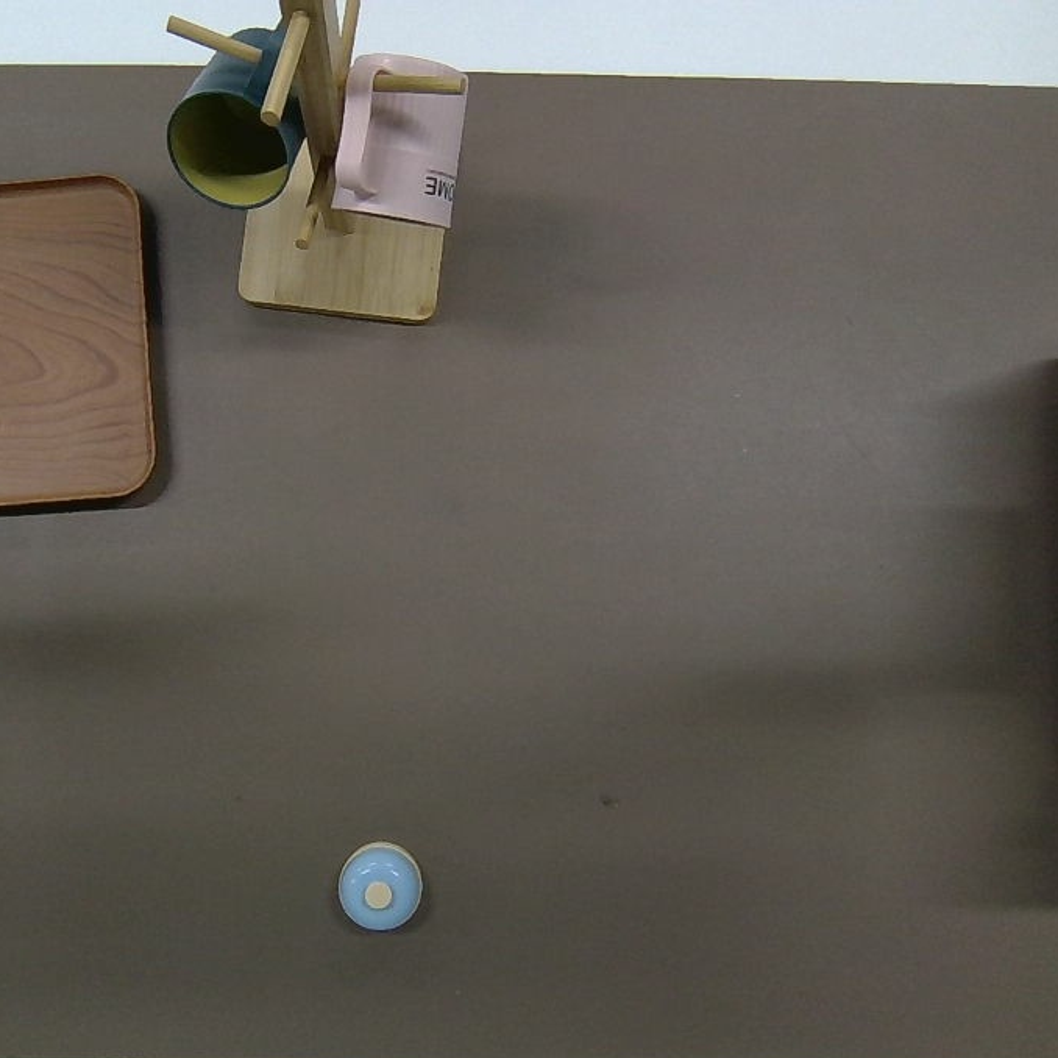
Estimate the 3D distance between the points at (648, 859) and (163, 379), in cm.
54.2
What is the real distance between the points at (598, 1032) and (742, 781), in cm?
22.2
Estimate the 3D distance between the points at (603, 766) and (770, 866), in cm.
15.1
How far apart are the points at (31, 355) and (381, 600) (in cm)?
34.2
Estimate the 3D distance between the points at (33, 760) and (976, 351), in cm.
82.6
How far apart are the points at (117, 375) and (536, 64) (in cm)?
42.9
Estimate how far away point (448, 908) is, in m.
0.832
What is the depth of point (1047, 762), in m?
0.841
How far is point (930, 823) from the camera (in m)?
0.839
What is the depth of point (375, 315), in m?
0.868
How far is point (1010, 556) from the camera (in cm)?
85.0
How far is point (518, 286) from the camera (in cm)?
87.5
